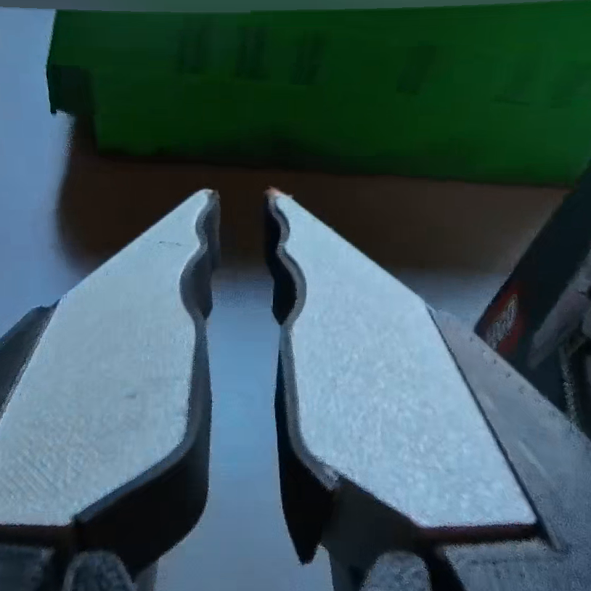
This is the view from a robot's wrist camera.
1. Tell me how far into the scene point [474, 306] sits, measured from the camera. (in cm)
25.0
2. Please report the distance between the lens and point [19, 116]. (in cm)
27.1
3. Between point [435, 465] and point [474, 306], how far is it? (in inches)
7.3
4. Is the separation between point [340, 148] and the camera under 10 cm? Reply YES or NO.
NO.
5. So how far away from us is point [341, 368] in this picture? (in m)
0.086
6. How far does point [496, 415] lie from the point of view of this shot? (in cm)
8.1
